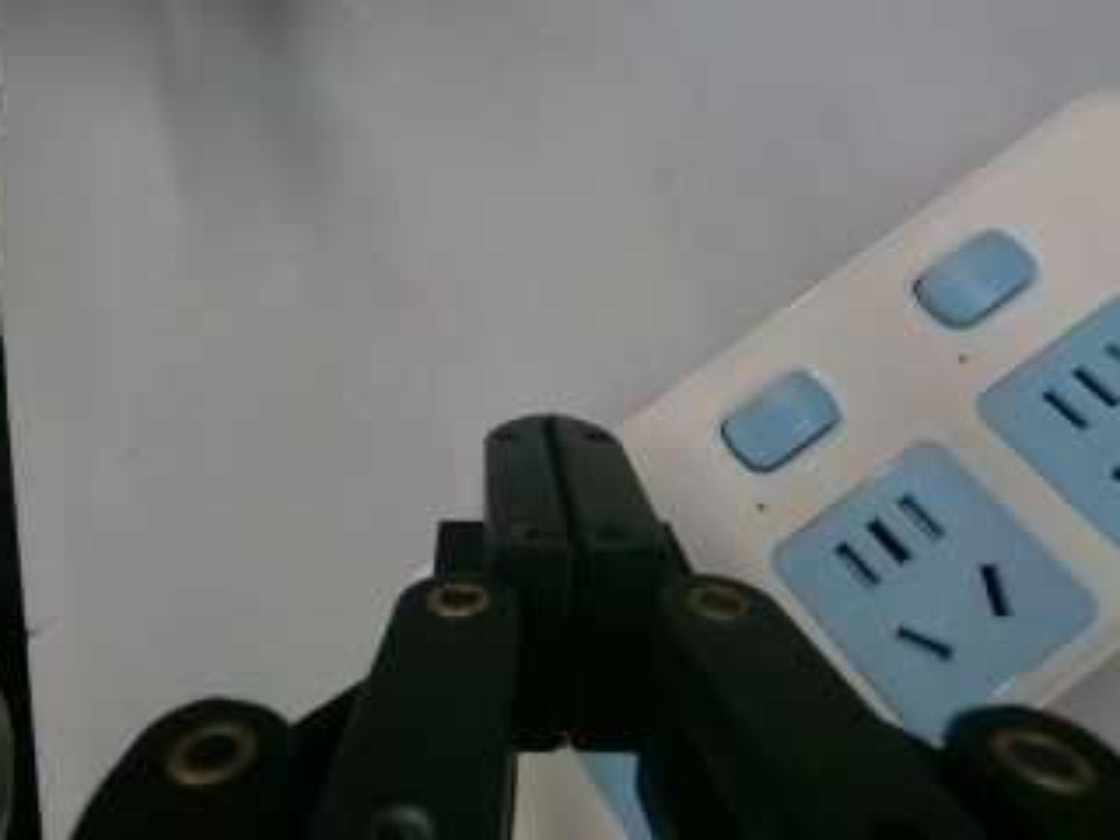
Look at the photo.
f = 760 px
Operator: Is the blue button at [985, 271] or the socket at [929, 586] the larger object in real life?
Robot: socket
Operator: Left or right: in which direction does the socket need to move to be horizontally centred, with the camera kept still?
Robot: left
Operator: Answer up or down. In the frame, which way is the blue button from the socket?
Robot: up
